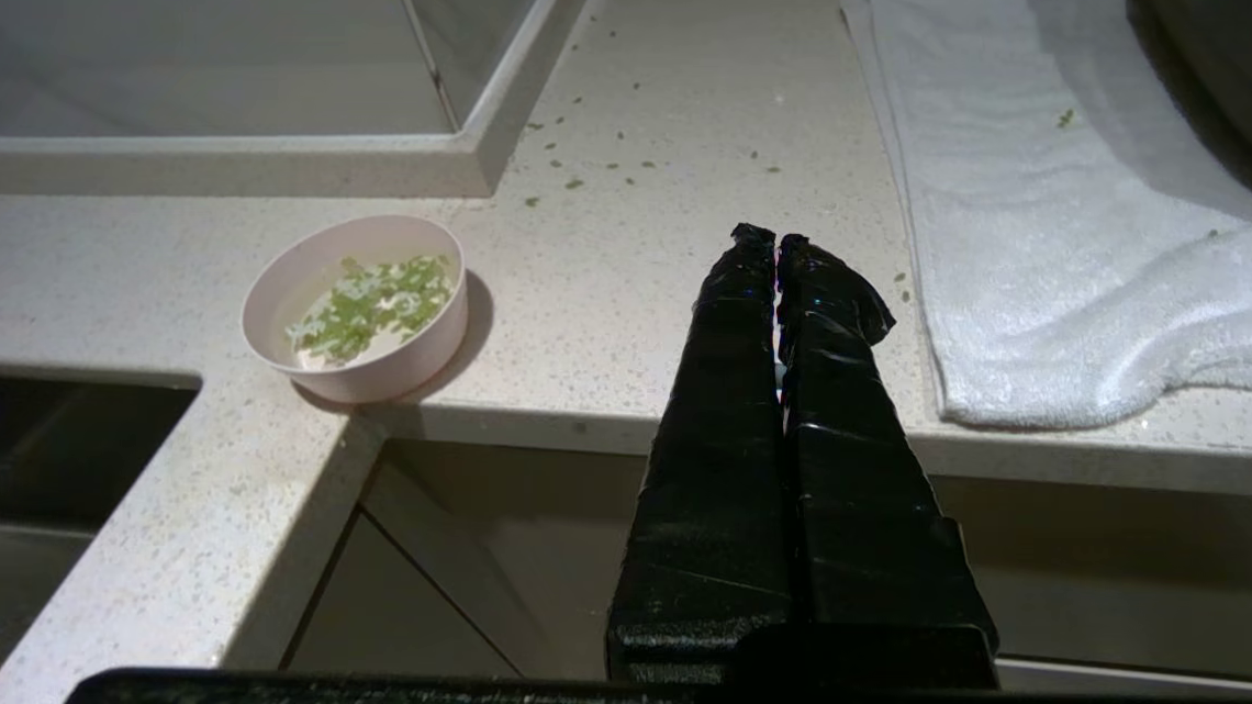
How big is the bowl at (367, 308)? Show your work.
True span: about 12.1 cm
Edges: (241, 312), (465, 306)
Span in pixels = sqrt((465 - 241)^2 + (312 - 306)^2) = 224 px
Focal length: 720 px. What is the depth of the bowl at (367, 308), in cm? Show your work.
Distance = focal length * true span / span in pixels = 720 * 12.1 / 224 = 38.9 cm
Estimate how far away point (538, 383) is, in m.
0.396
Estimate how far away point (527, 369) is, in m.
0.404
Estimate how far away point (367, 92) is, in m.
0.473
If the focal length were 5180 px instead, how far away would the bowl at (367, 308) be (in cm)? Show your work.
Distance = focal length * true span / span in pixels = 5180 * 12.1 / 224 = 279.8 cm
